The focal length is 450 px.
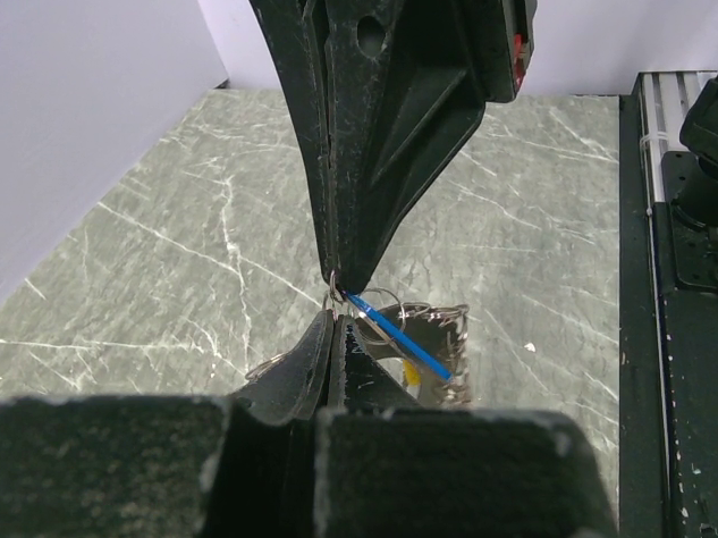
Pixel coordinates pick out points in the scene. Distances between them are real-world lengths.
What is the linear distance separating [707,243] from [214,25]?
0.819 metres

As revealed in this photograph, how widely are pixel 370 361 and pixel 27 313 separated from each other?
0.604m

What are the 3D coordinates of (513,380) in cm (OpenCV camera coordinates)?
(13.4, 9.7, 38.5)

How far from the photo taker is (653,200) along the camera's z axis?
48.8cm

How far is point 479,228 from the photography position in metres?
0.505

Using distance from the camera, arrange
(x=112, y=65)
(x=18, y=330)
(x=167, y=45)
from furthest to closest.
(x=167, y=45) > (x=112, y=65) > (x=18, y=330)

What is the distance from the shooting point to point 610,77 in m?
0.658

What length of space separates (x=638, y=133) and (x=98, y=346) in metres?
0.708

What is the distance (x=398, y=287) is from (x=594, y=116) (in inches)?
15.03

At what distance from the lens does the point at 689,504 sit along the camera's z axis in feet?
1.008

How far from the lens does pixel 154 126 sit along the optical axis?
75.3cm

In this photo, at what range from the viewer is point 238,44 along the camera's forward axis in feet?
2.675

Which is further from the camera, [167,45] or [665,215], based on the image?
[167,45]

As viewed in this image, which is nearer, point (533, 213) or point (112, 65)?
point (533, 213)

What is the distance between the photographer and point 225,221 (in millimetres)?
588

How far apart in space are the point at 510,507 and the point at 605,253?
489mm

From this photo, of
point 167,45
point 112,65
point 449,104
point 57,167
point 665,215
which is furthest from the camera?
point 167,45

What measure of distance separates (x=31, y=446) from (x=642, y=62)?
798mm

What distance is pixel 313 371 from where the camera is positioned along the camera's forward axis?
94mm

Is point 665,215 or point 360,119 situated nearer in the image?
point 360,119

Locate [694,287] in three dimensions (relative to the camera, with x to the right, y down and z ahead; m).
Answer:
(0.309, 0.017, 0.406)

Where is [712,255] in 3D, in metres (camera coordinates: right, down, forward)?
(0.336, -0.012, 0.419)

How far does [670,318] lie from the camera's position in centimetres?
39.5
